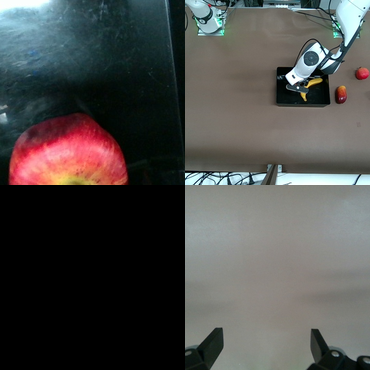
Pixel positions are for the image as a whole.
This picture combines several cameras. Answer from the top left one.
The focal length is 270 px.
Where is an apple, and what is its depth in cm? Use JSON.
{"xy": [68, 176], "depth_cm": 13.1}
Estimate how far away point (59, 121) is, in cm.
17.0
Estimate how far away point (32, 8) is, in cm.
17.9
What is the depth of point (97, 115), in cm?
19.6
